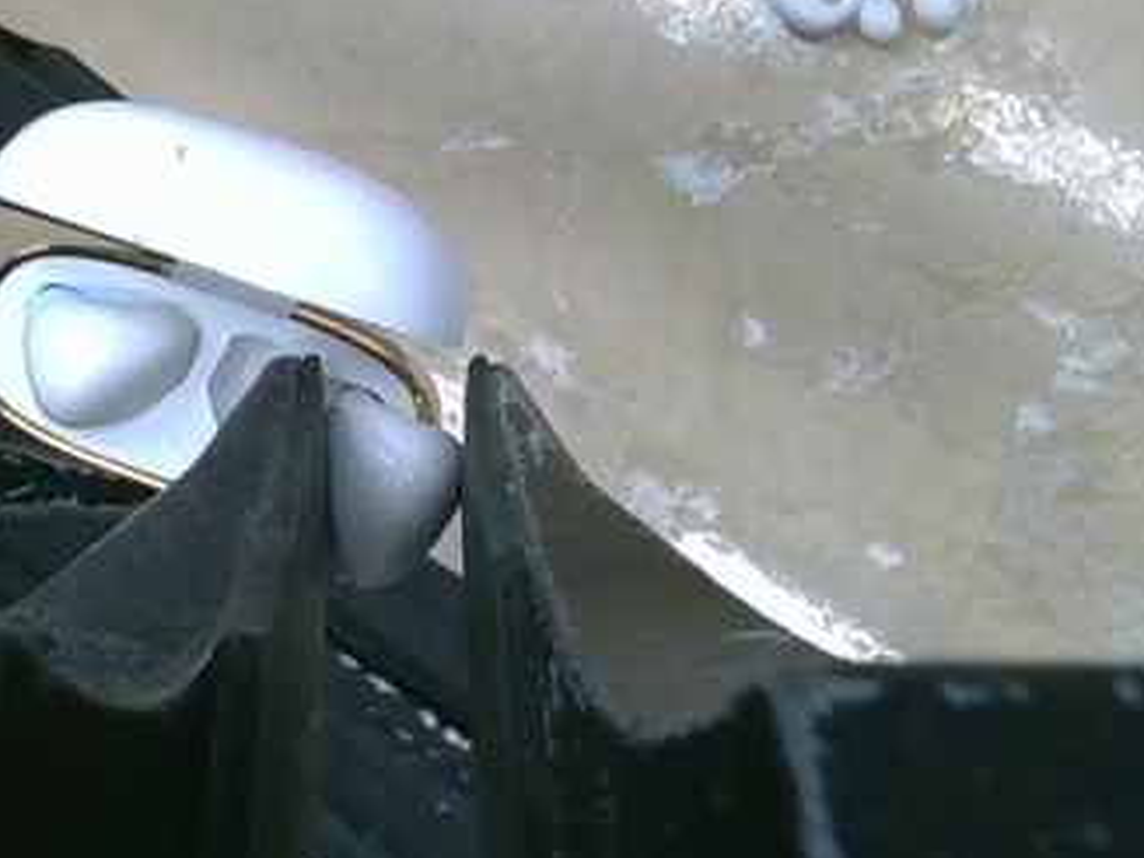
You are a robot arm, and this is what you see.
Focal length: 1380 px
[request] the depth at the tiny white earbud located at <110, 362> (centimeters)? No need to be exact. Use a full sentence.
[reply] Seen from the camera, the tiny white earbud located at <110, 362> lies at a depth of 14 centimeters.
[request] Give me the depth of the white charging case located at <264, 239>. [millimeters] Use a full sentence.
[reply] From where the picture was taken, the white charging case located at <264, 239> is about 133 millimeters away.
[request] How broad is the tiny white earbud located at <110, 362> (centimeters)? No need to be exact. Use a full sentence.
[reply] In reality, the tiny white earbud located at <110, 362> is 2 centimeters wide.
